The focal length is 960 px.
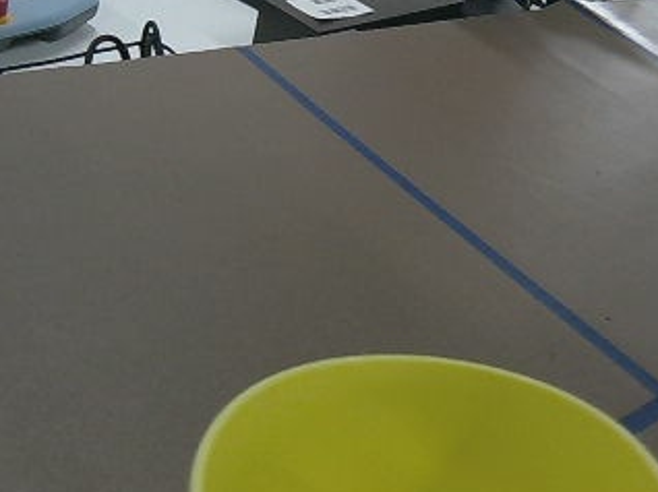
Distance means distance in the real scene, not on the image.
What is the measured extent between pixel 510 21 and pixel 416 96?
0.219 meters

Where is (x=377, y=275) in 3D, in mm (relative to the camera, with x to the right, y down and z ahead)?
(26, 16, 519)

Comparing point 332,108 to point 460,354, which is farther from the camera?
point 332,108

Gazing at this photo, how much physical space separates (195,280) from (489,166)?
9.74 inches

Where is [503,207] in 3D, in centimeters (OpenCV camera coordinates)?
(11.0, -2.4, 60.5)

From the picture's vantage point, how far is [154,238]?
0.503 meters

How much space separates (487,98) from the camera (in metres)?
0.731

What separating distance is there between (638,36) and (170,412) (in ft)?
2.256

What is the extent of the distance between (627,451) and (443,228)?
390 millimetres

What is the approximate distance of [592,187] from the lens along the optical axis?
0.654 m

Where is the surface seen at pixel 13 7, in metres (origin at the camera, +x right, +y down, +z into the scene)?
(-0.275, -0.208, 0.827)

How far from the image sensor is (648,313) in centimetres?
54.4

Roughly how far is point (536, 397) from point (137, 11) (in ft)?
2.719

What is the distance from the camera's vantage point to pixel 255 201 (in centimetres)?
55.0

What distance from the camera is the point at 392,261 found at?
532 millimetres

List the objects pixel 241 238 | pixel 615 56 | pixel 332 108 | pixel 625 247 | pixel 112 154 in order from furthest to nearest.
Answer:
pixel 615 56 → pixel 332 108 → pixel 625 247 → pixel 112 154 → pixel 241 238

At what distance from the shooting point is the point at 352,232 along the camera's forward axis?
54.6 cm

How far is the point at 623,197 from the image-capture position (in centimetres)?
65.0

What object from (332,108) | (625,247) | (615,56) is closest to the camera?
(625,247)

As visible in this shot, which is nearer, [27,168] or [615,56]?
[27,168]

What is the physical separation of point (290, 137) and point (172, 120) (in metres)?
0.075

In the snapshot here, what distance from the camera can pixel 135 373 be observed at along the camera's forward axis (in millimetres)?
424

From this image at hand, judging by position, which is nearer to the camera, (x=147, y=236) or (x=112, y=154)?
(x=147, y=236)
